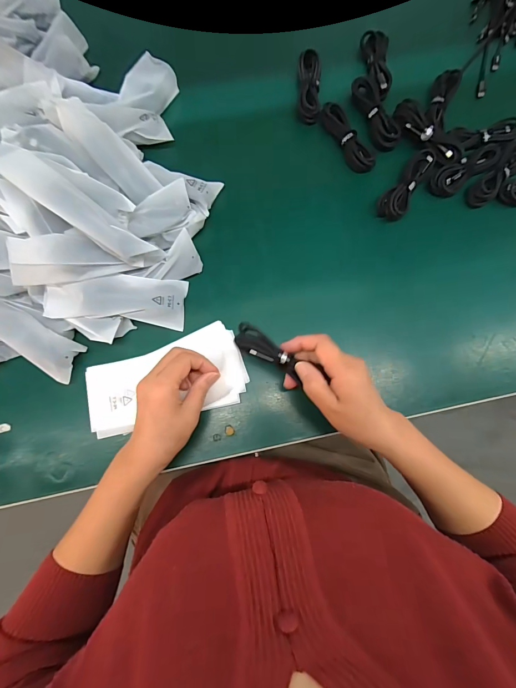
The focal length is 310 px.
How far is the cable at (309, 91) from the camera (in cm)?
45.2
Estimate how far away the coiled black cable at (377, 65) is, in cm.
46.1
